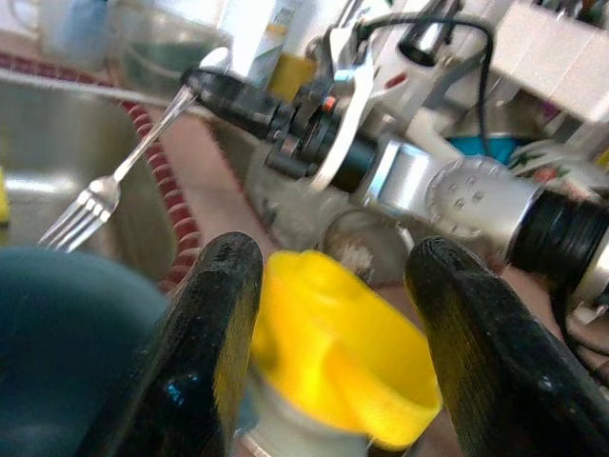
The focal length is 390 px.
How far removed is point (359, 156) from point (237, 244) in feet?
0.600

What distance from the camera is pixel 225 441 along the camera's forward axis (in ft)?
0.216

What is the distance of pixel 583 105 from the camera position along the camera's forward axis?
0.534 meters

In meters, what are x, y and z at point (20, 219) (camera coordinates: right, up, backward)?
(-0.325, 0.008, -0.428)

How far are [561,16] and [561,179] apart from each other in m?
0.237

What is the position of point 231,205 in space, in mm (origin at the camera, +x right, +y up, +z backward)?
(-72, 20, -363)

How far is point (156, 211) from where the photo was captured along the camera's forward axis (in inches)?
13.62

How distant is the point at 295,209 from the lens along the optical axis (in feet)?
2.005

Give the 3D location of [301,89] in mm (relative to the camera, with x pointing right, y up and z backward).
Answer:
(-4, 92, -256)

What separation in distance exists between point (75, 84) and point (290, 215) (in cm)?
32.7

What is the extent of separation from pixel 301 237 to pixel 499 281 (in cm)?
52.8

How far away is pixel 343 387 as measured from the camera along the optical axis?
0.151 metres

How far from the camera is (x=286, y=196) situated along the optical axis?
0.604 metres

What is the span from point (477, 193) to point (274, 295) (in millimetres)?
148

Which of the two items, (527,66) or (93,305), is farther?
(527,66)

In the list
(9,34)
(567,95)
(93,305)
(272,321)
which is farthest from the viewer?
(567,95)

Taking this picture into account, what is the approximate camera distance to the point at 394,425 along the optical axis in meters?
0.145

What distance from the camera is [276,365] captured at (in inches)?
6.79

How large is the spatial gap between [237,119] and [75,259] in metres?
0.153

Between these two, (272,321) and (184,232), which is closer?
(272,321)

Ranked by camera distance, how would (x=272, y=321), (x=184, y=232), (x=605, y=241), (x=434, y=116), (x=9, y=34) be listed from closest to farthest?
(x=272, y=321), (x=605, y=241), (x=184, y=232), (x=9, y=34), (x=434, y=116)

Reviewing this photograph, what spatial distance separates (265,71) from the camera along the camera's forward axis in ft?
1.713

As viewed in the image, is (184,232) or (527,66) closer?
(184,232)
